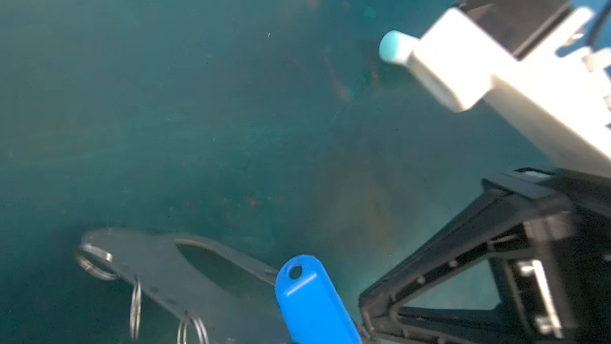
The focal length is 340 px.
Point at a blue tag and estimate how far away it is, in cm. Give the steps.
Location: (324, 332)
Edge pixels: (291, 336), (345, 308)
Apparent size = sqrt((345 - 291)**2 + (336 - 308)**2) = 61 px
Real size ~ 2.1 cm
Depth = focal length * real size / apparent size = 340 * 2.1 / 61 = 11.7 cm
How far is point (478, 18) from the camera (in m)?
0.123
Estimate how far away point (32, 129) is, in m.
0.206
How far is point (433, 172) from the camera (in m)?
0.302
